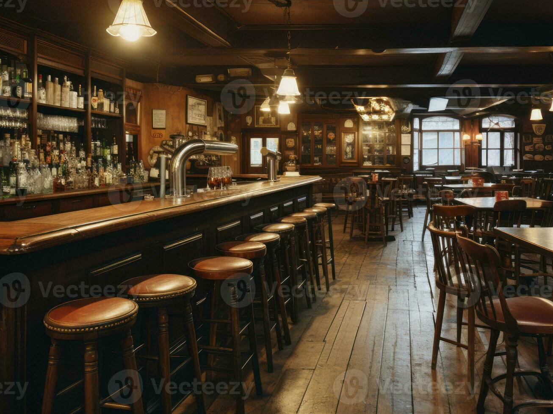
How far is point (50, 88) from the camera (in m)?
4.598
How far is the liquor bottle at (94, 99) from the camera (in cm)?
534.8
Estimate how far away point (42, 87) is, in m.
4.504
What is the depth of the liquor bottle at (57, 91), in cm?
470.7
